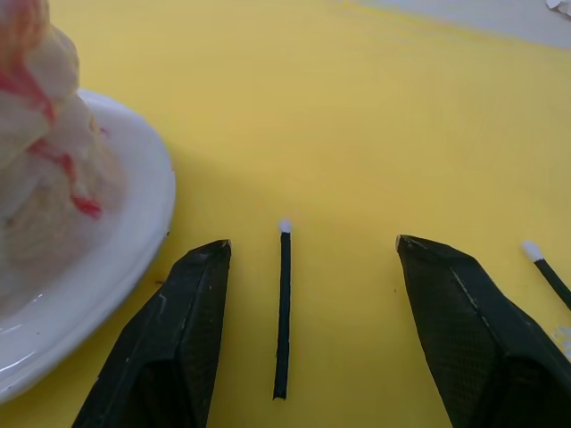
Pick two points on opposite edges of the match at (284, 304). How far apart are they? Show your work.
Real size ≈ 5.2 cm
Edges: (280, 398), (288, 220)
Size in pixels = √((288 − 280)² + (398 − 220)²) = 178 px
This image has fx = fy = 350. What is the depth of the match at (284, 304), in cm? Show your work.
Depth = focal length × real size / size in pixels = 350 × 5.2 / 178 = 10.2 cm
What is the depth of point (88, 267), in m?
0.088
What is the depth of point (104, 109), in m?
0.122
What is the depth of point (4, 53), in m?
0.061
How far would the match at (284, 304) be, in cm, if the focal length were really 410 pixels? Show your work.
Depth = focal length × real size / size in pixels = 410 × 5.2 / 178 = 12.0 cm
